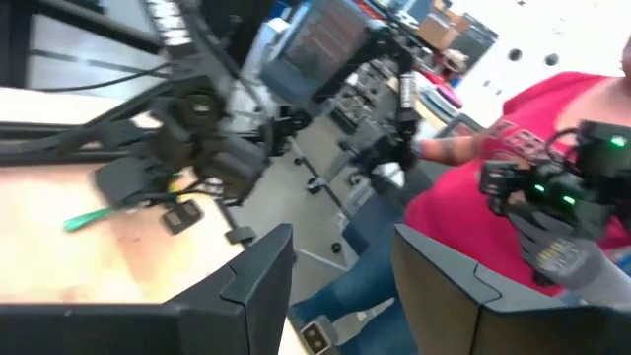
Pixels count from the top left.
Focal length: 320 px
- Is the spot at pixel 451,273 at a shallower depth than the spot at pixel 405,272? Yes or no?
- yes
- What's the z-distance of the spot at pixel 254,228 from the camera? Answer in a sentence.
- Seen from the camera, the spot at pixel 254,228 lies at a depth of 1.770 metres.
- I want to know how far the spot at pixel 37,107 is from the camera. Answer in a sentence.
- The depth of the spot at pixel 37,107 is 0.530 metres.
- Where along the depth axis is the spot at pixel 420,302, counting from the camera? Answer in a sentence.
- The depth at the spot at pixel 420,302 is 0.087 metres.
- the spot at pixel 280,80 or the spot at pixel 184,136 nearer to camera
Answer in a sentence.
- Of the spot at pixel 280,80 and the spot at pixel 184,136, the shallower in depth is the spot at pixel 184,136.
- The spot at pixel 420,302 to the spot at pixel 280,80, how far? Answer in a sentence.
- Measured in 3D, the distance from the spot at pixel 420,302 to the spot at pixel 280,80 is 2.181 metres.
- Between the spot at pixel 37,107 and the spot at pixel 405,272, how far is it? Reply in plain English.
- Straight-line distance, the spot at pixel 405,272 to the spot at pixel 37,107: 0.677 metres.
